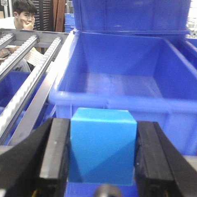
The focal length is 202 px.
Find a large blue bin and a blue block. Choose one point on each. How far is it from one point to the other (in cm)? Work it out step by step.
Large blue bin: pixel (135, 88), depth ≈ 74.2 cm
Blue block: pixel (102, 145), depth ≈ 10.3 cm
Difference across the image ≈ 14.2 cm
Depth difference = 74.2 - 10.3 = 63.9 cm
Straight-line distance = sqrt(difference across the image^2 + depth difference^2) = sqrt(14.2^2 + 63.9^2) = 65.5 cm
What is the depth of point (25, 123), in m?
0.52
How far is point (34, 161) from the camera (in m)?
0.08
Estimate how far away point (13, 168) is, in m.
0.07
